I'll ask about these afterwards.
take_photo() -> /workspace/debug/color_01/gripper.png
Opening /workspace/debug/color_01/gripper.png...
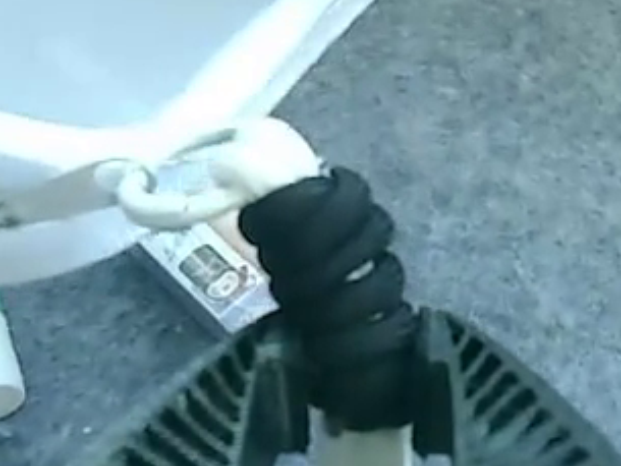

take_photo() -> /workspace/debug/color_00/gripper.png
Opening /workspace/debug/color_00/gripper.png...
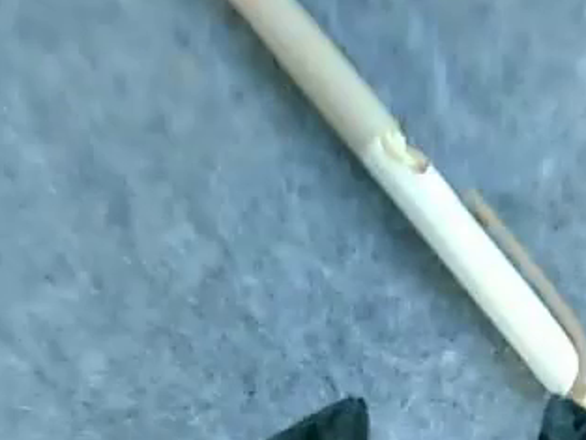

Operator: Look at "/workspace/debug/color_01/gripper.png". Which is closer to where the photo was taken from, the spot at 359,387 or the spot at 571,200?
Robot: The spot at 359,387.
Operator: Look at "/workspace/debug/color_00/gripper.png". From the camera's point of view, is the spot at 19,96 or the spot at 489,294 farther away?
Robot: The spot at 19,96.
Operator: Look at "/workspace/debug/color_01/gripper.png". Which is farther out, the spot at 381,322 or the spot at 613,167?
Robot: The spot at 613,167.
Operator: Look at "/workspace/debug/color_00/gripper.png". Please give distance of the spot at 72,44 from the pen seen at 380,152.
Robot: 7.3 centimetres.
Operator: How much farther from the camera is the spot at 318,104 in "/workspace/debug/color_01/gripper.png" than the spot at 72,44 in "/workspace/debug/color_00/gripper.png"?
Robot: 7.6 centimetres.
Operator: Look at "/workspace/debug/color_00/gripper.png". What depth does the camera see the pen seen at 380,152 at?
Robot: 17.1 centimetres.
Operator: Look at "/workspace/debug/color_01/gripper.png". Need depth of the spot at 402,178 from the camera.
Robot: 25.8 centimetres.
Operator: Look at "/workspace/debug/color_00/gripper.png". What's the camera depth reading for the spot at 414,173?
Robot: 16.9 centimetres.
